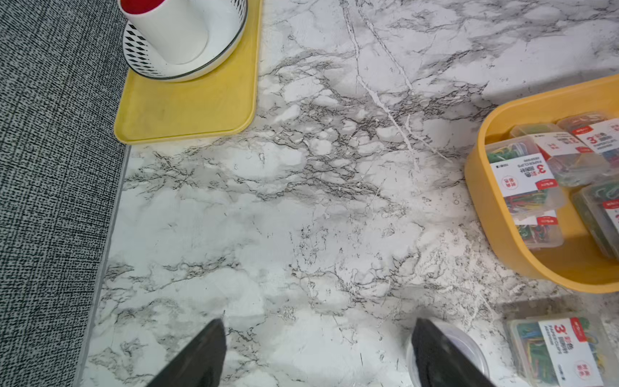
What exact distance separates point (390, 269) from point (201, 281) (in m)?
0.218

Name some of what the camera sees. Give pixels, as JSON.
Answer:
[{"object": "round tub", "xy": [467, 347]}]

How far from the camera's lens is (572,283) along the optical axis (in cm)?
17.6

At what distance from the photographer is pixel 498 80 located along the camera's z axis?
0.298 meters

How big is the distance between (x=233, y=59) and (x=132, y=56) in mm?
150

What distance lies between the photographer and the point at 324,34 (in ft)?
1.194

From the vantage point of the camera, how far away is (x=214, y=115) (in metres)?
0.352

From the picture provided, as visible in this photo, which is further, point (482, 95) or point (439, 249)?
point (482, 95)

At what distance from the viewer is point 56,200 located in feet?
1.082

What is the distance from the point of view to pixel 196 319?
0.914 feet

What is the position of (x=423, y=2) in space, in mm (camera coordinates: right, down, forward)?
(168, -262, 351)

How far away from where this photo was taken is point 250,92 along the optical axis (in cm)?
35.2

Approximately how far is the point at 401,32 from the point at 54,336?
597mm

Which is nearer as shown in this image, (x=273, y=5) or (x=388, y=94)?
(x=388, y=94)

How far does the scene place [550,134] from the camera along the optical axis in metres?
0.237

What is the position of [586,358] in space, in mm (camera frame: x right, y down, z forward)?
(228, 127, 192)

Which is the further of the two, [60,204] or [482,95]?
[60,204]

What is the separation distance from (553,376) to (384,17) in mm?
426
